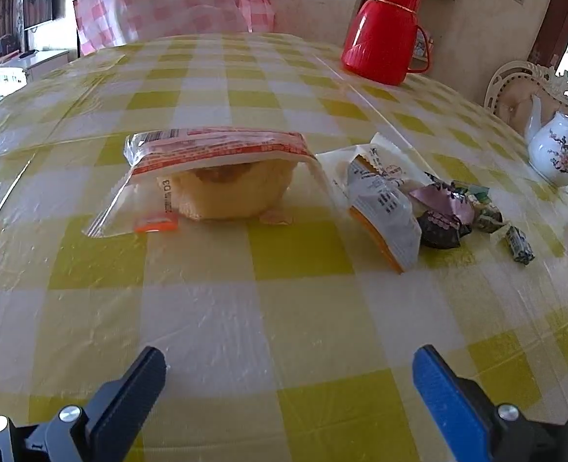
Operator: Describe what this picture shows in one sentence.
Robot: A table with a yellow and white checked cloth holds a clear packet with something golden-brown inside, a group of small wrapped items, a red jug and part of a white pot with a floral pattern, with two dark gripper fingers in the foreground.
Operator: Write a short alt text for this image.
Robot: Gripper fingers in front of packaged items on a yellow and white checked tablecloth, with a red jug behind.
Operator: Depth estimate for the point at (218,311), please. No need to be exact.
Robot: 13 centimeters
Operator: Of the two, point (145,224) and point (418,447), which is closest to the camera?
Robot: point (418,447)
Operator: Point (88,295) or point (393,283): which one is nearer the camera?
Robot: point (88,295)
